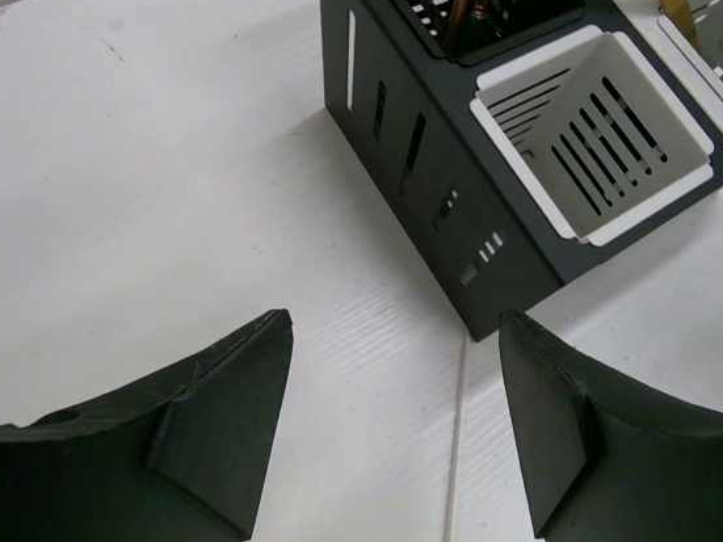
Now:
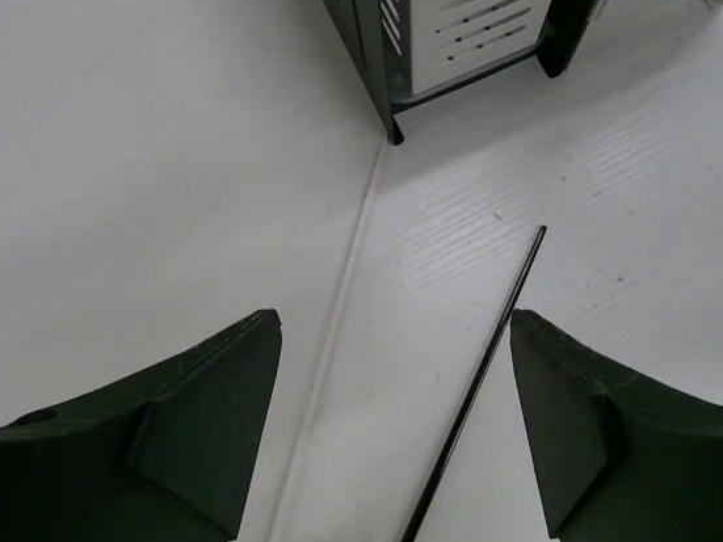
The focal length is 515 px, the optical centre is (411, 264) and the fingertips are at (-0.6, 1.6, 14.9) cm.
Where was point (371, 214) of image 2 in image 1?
[468, 415]
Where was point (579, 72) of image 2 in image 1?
[621, 257]
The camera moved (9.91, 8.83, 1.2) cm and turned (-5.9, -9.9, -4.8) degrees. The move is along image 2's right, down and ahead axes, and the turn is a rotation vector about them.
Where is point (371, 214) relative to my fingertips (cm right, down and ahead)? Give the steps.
In image 1: (468, 415)
Lens distortion: small
With the camera's turn undone = (468, 415) rotated by (5.9, 9.9, 4.8) degrees = (547, 371)
Parallax in x = 547 - 371 = 176 px
Pixels from centre = 547 - 411 = 136 px
Depth = (focal length * move right - pixels from centre * move ahead) / parallax = (515 * 9.91 - 136 * 1.2) / 176 = (5103.65 - 163.2) / 176 = 4940.45 / 176 = 28.1 cm
Right of the camera = (x - centre x) * depth / focal length = (371 - 411) * 28.1 / 515 = -2.2 cm
Down from the camera = (y - centre y) * depth / focal length = (214 - 264) * 28.1 / 515 = -2.7 cm
Offset = (right, down, depth) - fingertips = (-2.2, -2.7, 28.1) - (-0.6, 1.6, 14.9) = (-1.6, -4.3, 13.2) cm
Is that point where the fingertips would close? no
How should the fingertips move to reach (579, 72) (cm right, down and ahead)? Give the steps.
In image 1: (621, 257)
Lens distortion: small
With the camera's turn undone = (621, 257) rotated by (5.9, 9.9, 4.8) degrees = (737, 224)
Parallax in x = 737 - 579 = 158 px
Pixels from centre = 737 - 411 = 326 px
Depth = (focal length * move right - pixels from centre * move ahead) / parallax = (515 * 9.91 - 326 * 1.2) / 158 = (5103.65 - 391.2) / 158 = 4712.45 / 158 = 29.8 cm
Right of the camera = (x - centre x) * depth / focal length = (579 - 411) * 29.8 / 515 = 9.7 cm
Down from the camera = (y - centre y) * depth / focal length = (72 - 264) * 29.8 / 515 = -11.1 cm
Offset = (right, down, depth) - fingertips = (9.7, -11.1, 29.8) - (-0.6, 1.6, 14.9) = (10.3, -12.7, 14.9) cm
Is that point where the fingertips would close? no
